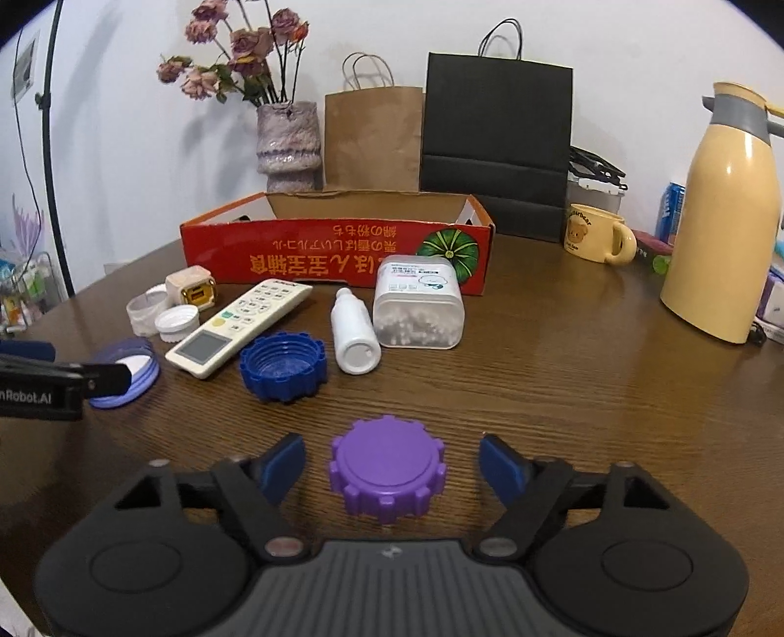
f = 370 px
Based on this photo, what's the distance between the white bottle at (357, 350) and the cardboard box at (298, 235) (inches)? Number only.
6.7

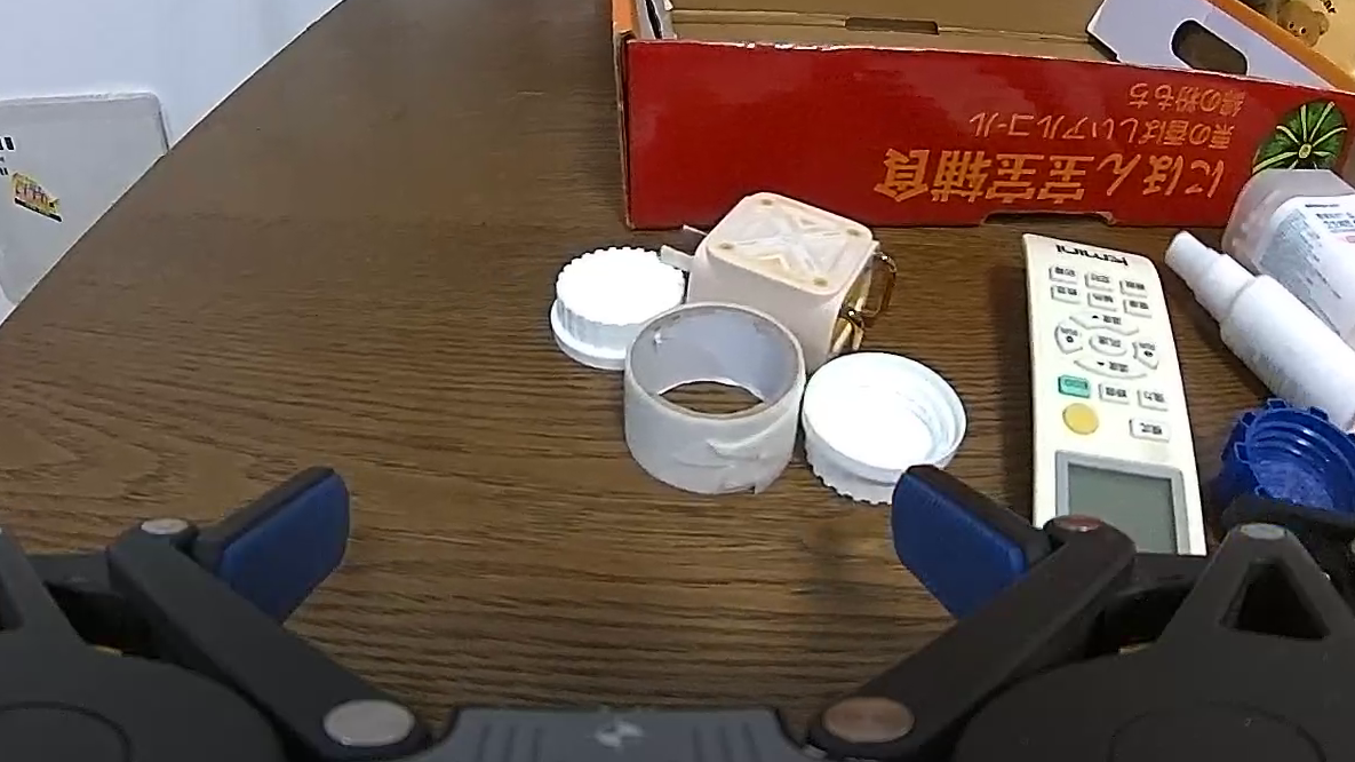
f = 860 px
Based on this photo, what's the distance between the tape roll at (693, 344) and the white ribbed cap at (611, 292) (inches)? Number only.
1.2

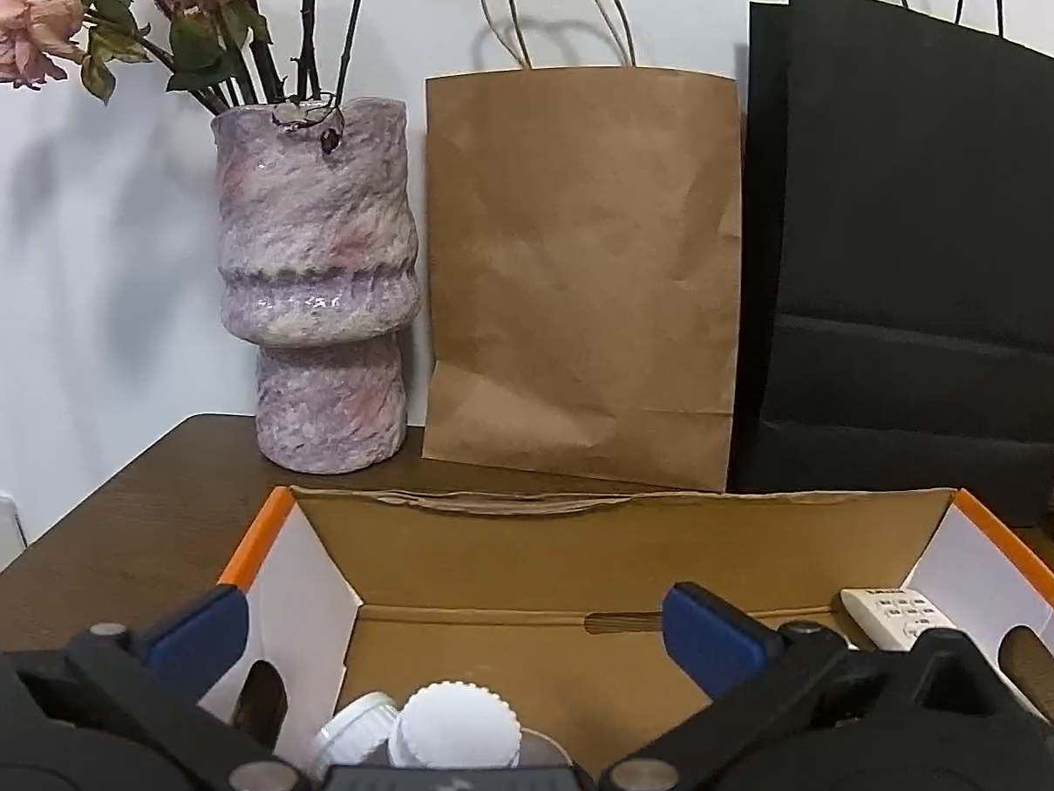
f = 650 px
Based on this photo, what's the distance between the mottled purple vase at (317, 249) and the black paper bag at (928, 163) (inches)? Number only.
14.5

